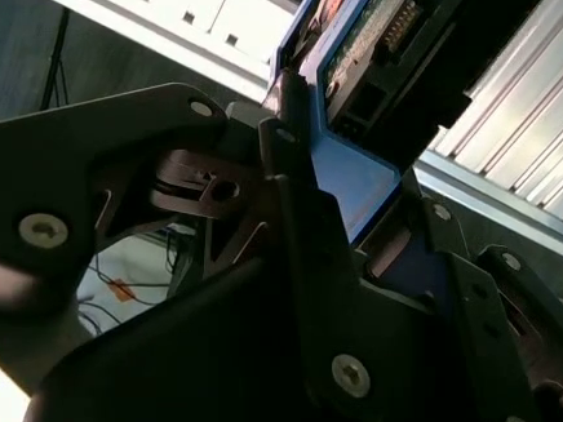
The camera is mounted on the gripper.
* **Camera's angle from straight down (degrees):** 36
